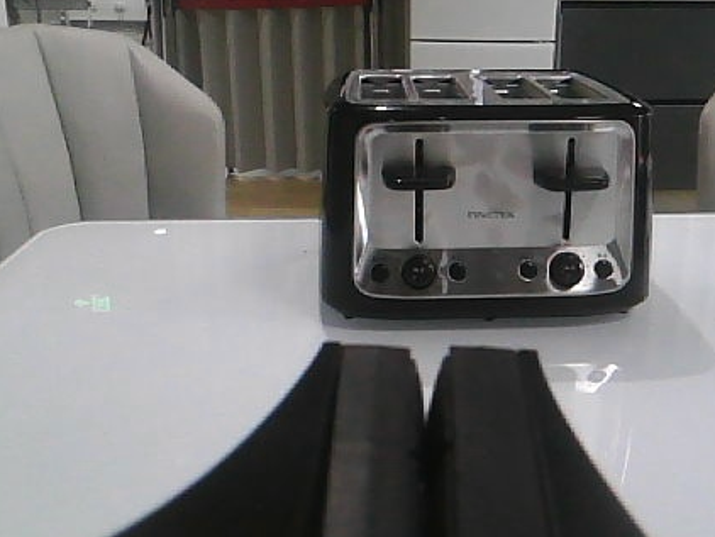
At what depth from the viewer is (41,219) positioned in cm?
153.9

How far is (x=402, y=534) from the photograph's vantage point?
0.08 meters

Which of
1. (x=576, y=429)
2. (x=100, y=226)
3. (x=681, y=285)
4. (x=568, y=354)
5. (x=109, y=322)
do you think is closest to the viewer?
(x=576, y=429)

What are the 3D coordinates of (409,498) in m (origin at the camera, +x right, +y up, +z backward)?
(0.005, -0.023, -0.086)

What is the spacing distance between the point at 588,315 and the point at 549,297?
0.04m

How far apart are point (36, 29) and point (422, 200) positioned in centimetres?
120.3

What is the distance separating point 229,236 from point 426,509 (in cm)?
81.5

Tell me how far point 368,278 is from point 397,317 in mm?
39

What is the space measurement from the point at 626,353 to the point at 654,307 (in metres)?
0.10

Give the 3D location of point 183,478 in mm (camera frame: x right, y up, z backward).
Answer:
(-95, -115, -479)

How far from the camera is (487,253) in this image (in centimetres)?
63.7

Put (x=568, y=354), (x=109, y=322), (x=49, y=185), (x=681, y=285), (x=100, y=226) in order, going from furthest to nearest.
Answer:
1. (x=49, y=185)
2. (x=100, y=226)
3. (x=681, y=285)
4. (x=109, y=322)
5. (x=568, y=354)

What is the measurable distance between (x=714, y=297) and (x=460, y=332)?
23.5 cm

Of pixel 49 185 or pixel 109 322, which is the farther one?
pixel 49 185

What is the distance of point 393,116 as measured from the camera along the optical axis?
1.989 ft

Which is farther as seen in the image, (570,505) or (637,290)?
(637,290)

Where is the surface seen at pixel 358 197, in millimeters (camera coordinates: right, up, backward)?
(1, 53, -621)

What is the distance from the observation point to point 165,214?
1.67 metres

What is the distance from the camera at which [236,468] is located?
0.09 metres

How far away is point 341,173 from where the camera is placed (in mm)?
617

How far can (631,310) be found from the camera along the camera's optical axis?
676 millimetres

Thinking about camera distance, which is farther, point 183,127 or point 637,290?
point 183,127

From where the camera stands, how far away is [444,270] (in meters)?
0.64
